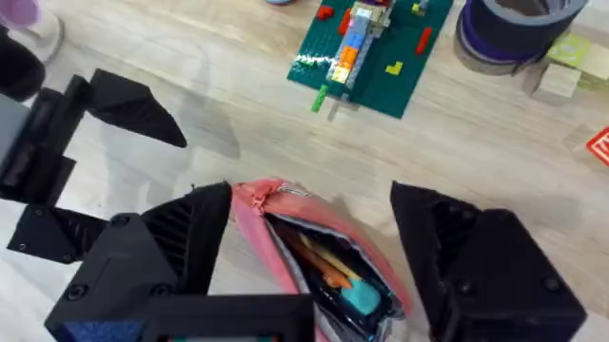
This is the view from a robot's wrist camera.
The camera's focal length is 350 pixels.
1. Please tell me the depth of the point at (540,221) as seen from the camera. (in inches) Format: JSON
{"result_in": 14.1}
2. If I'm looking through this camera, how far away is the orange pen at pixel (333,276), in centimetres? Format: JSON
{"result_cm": 36.9}
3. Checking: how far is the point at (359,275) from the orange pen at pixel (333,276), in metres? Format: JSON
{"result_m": 0.027}
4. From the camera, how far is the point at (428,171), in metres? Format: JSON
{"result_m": 0.396}
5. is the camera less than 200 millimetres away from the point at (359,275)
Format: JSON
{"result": false}
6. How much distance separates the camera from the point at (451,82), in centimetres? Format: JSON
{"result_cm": 40.5}
